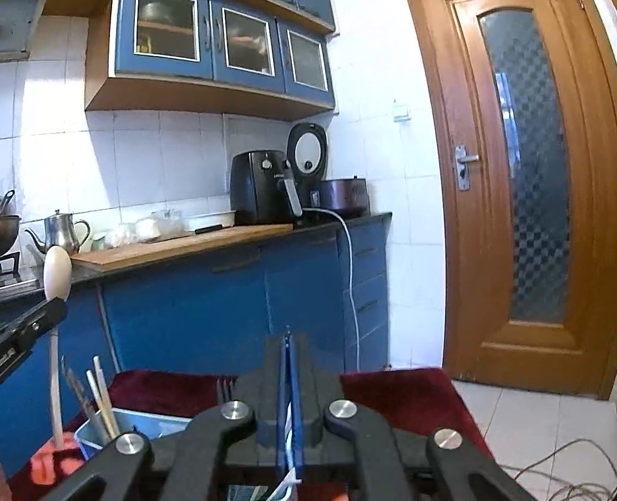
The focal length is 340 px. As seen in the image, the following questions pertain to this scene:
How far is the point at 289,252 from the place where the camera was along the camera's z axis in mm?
1055

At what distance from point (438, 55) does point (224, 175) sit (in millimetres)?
1079

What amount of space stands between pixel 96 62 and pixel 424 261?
1514 millimetres

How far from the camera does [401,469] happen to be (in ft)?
0.187

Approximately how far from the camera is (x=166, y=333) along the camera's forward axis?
28.78 inches

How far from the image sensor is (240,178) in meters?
1.257

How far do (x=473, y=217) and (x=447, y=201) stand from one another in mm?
131

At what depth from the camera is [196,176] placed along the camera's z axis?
1340 millimetres

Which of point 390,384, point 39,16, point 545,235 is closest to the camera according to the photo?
point 390,384

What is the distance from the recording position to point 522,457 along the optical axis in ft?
2.738

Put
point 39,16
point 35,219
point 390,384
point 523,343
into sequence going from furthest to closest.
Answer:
point 523,343
point 35,219
point 39,16
point 390,384

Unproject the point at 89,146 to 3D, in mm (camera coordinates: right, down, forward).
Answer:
(-767, -374, 981)

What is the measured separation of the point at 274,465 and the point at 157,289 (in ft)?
2.398

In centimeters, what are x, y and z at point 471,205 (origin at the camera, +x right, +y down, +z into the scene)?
(66.1, -18.2, 126.0)

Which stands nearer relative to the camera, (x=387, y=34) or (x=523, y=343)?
(x=523, y=343)

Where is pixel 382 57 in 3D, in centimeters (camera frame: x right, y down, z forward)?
(35.5, -89.4, 137.5)

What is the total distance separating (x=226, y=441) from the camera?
0.068 meters

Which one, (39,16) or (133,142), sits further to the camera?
(133,142)

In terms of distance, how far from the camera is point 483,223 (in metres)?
1.241

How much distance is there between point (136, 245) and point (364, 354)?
1041 mm

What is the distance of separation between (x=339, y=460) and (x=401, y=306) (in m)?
1.576

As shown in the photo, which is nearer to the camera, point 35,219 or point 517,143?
point 35,219

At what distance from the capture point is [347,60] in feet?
4.883
